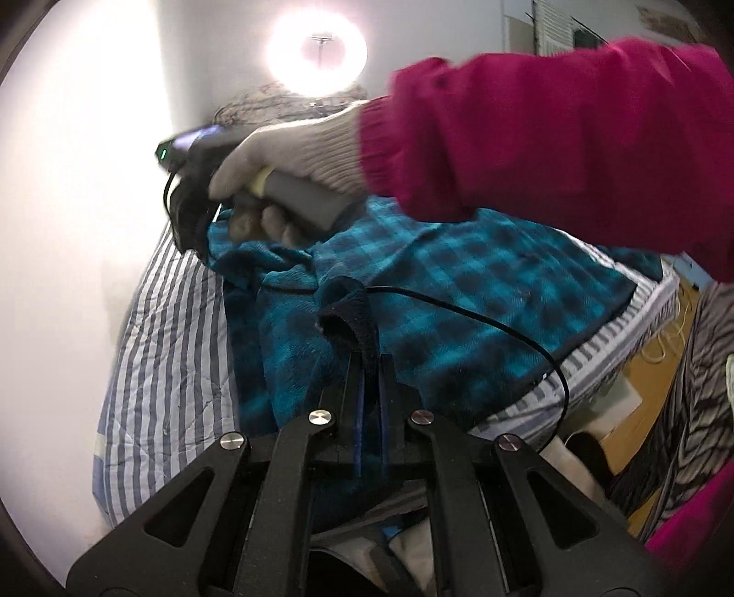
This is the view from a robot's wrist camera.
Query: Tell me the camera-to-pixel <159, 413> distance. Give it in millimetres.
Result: 218
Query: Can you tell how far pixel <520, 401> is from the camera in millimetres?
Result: 220
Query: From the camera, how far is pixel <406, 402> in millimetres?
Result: 89
